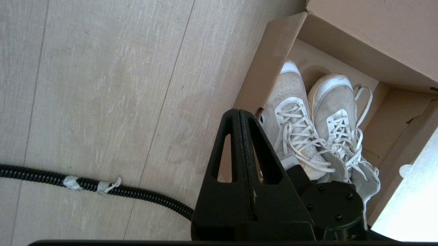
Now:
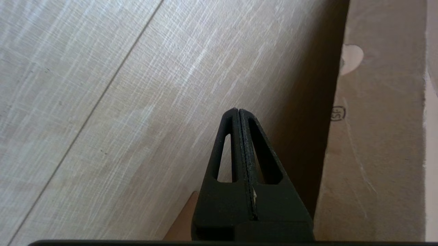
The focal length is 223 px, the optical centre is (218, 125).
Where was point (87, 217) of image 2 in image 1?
[206, 84]
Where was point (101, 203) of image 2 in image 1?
[210, 78]
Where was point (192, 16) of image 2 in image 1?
out of view
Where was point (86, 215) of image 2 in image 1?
[205, 83]
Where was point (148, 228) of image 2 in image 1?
[232, 92]
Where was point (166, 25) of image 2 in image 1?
out of view
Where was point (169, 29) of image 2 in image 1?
out of view
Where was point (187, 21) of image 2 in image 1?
out of view
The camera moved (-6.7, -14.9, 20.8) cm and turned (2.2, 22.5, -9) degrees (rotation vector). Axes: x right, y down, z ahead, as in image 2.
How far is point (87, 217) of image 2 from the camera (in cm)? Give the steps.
Match in image 1: (206, 84)
Lens distortion: small
Without the rotation = (206, 84) rotated by (-2.2, -22.5, 9) degrees = (119, 80)
Shift in y = 80 − 217 = -137 px
Pixels from centre = 80 − 125 = -45 px
Depth = (focal length × move down − pixels from centre × move ahead) ÷ shift = (223 × (-14.9) − (-45) × 20.8) ÷ (-137) = (-3322.7 − (-936)) ÷ (-137) = -2386.7 ÷ (-137) = 17.4 cm
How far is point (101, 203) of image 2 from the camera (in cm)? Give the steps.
Match in image 1: (210, 78)
Lens distortion: small
Without the rotation = (210, 78) rotated by (-2.2, -22.5, 9) degrees = (125, 75)
Shift in y = 75 − 203 = -128 px
Pixels from centre = 75 − 125 = -50 px
Depth = (focal length × move down − pixels from centre × move ahead) ÷ shift = (223 × (-14.9) − (-50) × 20.8) ÷ (-128) = (-3322.7 − (-1040)) ÷ (-128) = -2282.7 ÷ (-128) = 17.8 cm
